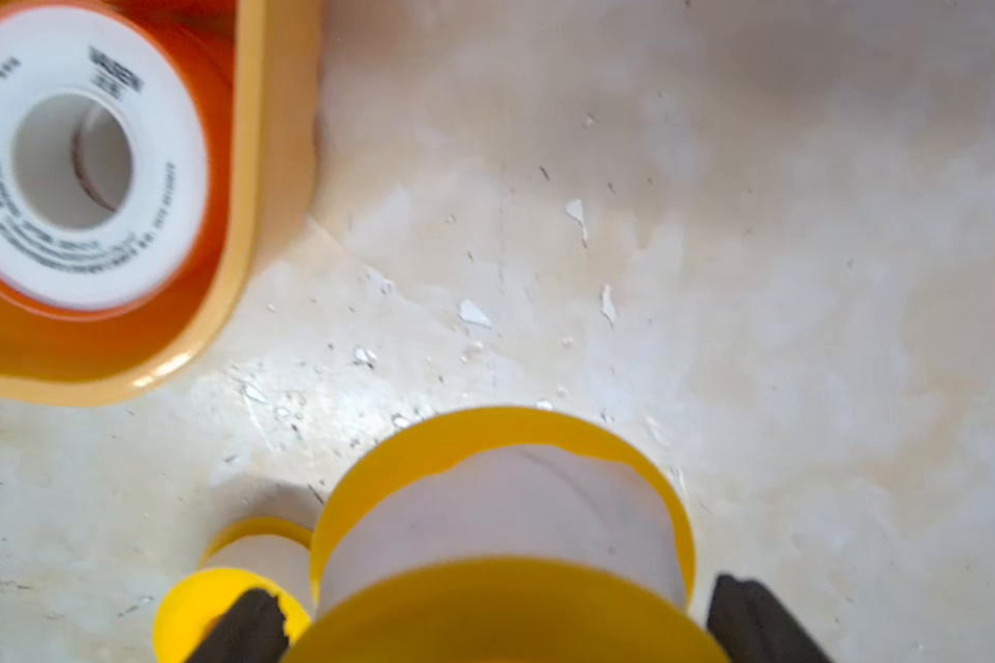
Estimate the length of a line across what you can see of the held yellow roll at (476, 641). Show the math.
Actual size ≈ 4.6 cm
Endpoints: (300, 641), (713, 641)
Size in pixels = 713 - 300 = 413 px
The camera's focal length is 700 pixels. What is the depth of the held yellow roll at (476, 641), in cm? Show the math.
Depth = focal length × actual size / size in pixels = 700 × 4.6 / 413 = 7.8 cm
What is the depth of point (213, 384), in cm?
23.2
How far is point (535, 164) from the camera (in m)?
0.21
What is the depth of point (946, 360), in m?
0.20
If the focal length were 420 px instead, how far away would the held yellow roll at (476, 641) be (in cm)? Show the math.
Depth = focal length × actual size / size in pixels = 420 × 4.6 / 413 = 4.7 cm
